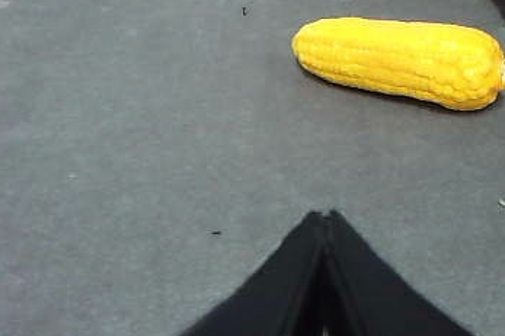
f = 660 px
(1) In 3D, how far are the fingertips from the elongated bumpy yellow-orange vegetable?
Solution: 239 mm
